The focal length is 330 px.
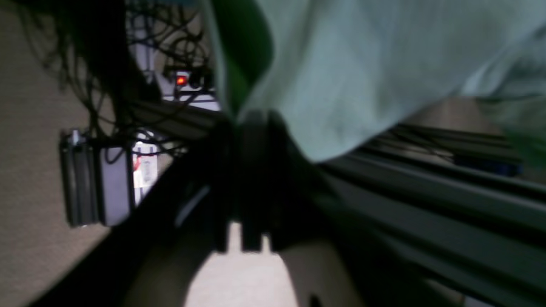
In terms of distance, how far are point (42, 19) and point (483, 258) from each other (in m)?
0.803

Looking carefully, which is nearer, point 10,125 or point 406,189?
point 406,189

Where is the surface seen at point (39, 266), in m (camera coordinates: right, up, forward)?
(-0.541, -0.262, 0.713)

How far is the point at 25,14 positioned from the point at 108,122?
0.840 feet

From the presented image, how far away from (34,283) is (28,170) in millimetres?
272

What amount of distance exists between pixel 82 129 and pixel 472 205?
0.753 meters

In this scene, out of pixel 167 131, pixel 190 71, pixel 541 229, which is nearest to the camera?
pixel 541 229

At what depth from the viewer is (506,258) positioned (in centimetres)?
18.0

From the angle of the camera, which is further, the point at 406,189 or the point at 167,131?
the point at 167,131

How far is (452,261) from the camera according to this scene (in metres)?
0.198

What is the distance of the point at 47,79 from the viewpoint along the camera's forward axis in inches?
25.97

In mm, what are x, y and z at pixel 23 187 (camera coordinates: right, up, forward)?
(-537, -72, 666)

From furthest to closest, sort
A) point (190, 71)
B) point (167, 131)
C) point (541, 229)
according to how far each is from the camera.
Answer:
point (190, 71), point (167, 131), point (541, 229)

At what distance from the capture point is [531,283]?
0.561 ft

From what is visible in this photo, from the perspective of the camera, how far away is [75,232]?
29.40 inches

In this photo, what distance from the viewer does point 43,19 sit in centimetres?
63.6

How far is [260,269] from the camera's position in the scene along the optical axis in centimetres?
112.7

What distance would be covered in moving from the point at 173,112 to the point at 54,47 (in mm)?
345

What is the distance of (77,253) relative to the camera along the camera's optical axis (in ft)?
2.493

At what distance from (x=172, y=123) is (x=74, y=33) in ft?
1.151

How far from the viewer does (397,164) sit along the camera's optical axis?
0.783 ft

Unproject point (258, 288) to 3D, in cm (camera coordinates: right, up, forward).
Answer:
(-5.2, -47.2, 113.8)

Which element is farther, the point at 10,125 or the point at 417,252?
the point at 10,125
